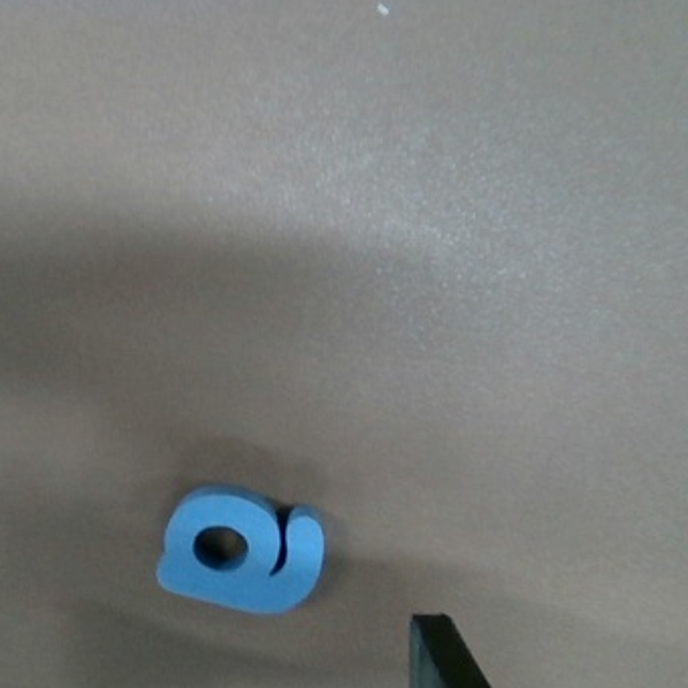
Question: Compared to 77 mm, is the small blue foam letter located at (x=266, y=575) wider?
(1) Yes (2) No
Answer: 2

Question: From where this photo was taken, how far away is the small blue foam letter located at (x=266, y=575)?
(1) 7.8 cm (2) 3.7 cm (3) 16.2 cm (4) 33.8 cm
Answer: 3

